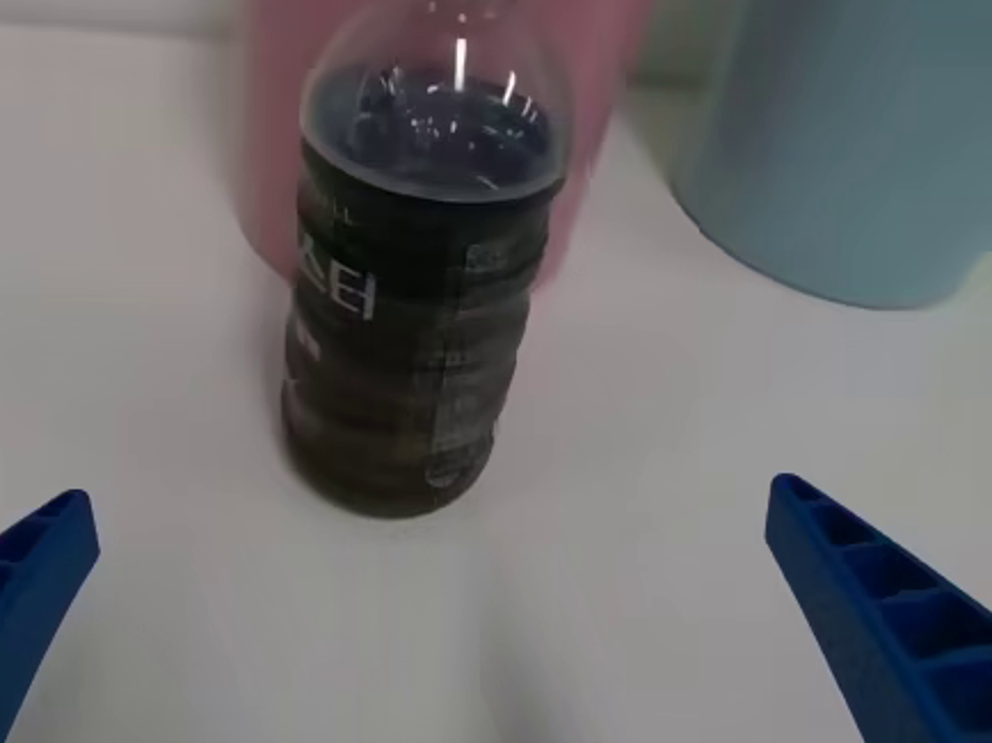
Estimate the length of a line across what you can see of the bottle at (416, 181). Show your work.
True span: about 6.2 cm
Edges: (302, 174), (557, 191)
Span in pixels = sqrt((557 - 302)^2 + (191 - 174)^2) = 256 px
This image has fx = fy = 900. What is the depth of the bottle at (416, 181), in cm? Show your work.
Depth = focal length * true span / span in pixels = 900 * 6.2 / 256 = 21.8 cm
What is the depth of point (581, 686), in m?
0.233
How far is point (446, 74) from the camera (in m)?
0.201
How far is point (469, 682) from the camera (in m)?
0.230
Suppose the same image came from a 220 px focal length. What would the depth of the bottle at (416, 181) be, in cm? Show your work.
Depth = focal length * true span / span in pixels = 220 * 6.2 / 256 = 5.3 cm
